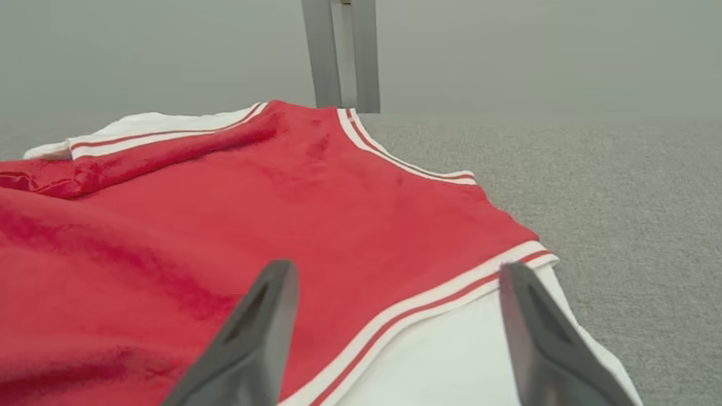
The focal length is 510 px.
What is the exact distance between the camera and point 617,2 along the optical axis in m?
0.636

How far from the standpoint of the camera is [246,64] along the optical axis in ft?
2.463

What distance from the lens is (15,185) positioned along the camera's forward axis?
318 millimetres

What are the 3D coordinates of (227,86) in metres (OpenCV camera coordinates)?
(-0.197, -0.172, 0.771)

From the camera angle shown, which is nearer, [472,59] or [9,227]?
[9,227]

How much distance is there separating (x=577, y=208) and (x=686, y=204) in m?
0.067

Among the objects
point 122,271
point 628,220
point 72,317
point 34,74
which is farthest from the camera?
point 34,74

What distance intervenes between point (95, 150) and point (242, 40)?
1.447 feet

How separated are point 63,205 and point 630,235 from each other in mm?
314

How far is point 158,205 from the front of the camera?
1.026 ft

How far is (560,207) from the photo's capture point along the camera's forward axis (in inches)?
11.63

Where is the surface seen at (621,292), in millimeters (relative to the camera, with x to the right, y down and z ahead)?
(124, 42, 234)

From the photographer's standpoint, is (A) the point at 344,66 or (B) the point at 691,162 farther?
(A) the point at 344,66

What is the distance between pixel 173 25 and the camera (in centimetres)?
72.9

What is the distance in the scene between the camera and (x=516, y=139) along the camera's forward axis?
1.235ft

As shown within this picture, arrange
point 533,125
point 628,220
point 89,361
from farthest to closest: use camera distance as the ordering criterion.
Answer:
point 533,125 > point 628,220 > point 89,361

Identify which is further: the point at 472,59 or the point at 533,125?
the point at 472,59

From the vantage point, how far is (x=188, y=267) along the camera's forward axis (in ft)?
0.799

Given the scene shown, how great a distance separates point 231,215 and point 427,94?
496 millimetres

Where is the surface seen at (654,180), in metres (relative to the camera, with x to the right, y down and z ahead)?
(0.188, -0.015, 0.319)

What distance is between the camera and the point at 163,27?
28.84 inches

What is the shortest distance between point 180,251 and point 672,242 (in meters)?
0.257

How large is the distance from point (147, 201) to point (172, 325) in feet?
0.370
